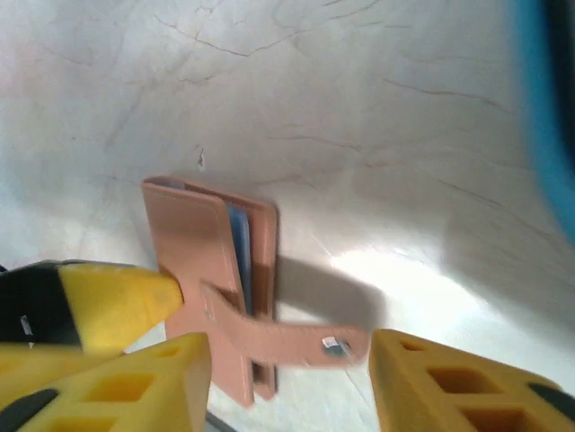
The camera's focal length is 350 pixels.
How far off is the card holder at pixel (189, 220) from the fingertips in each gripper direction?
(A) right: 4 cm / up: 0 cm / forward: 7 cm
(B) left: 4 cm / up: 0 cm / forward: 7 cm
B
